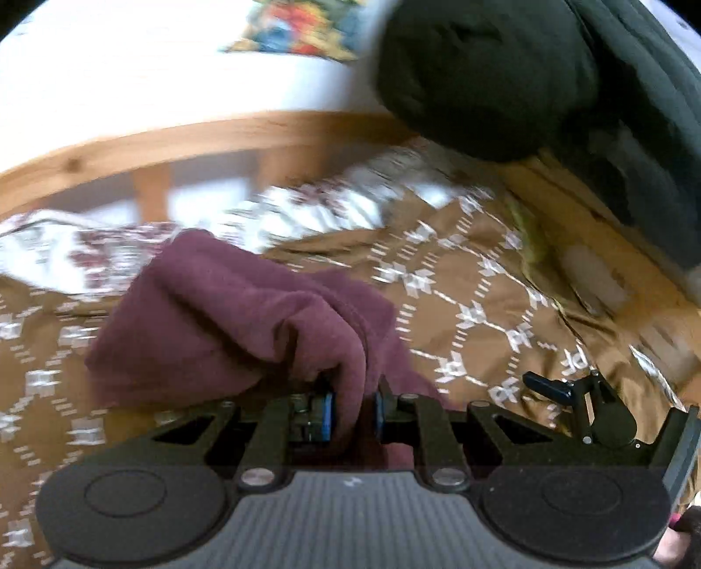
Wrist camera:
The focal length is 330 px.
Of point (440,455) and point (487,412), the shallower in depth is point (440,455).
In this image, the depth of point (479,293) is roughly 383 millimetres.
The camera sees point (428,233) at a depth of 385 millimetres.
